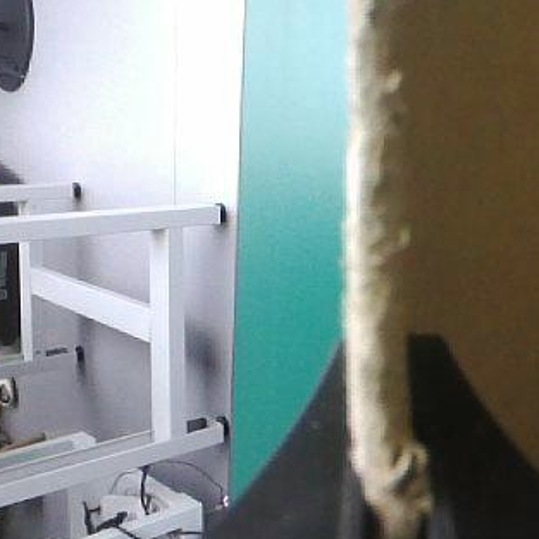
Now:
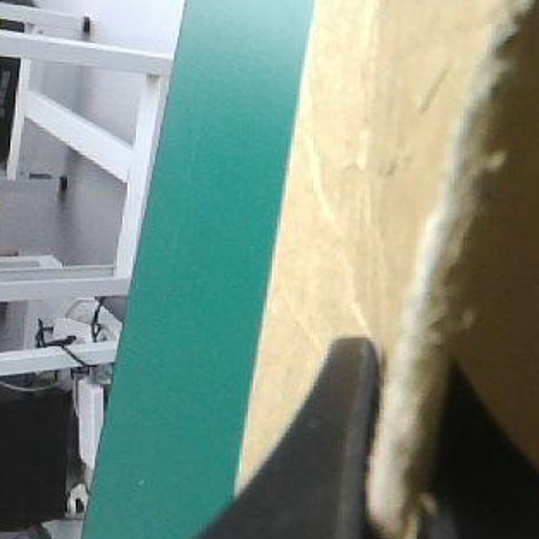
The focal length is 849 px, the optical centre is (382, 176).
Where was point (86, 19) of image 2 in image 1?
[76, 185]
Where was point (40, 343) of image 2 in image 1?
[90, 527]
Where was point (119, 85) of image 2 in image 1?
[123, 247]
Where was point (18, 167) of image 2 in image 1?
[33, 347]
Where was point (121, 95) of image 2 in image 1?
[126, 256]
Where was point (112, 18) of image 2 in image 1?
[103, 179]
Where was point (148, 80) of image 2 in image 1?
[154, 235]
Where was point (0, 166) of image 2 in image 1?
[12, 349]
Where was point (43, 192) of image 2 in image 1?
[62, 367]
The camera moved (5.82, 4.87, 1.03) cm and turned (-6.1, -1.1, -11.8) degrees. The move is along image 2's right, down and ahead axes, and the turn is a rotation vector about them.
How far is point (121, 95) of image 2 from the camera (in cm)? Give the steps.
Same point in image 1: (126, 256)
Lens distortion: small
Corrected for the turn = (126, 256) rotated by (6.1, 1.1, 11.8) degrees = (142, 114)
Shift in x = 142 - 121 = 21 px
Pixels from centre = 142 - 382 = -240 px
Depth = (focal length * move right - pixels from centre * move ahead) / shift = (849 * 5.82 - (-240) * 1.03) / 21 = (4941.18 - (-247.2)) / 21 = 5188.38 / 21 = 247.1 cm
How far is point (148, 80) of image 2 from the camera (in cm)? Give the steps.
Same point in image 1: (154, 235)
Lens distortion: small
Corrected for the turn = (154, 235) rotated by (6.1, 1.1, 11.8) degrees = (173, 99)
Shift in x = 173 - 148 = 25 px
Pixels from centre = 173 - 382 = -209 px
Depth = (focal length * move right - pixels from centre * move ahead) / shift = (849 * 5.82 - (-209) * 1.03) / 25 = (4941.18 - (-215.27)) / 25 = 5156.45 / 25 = 206.3 cm
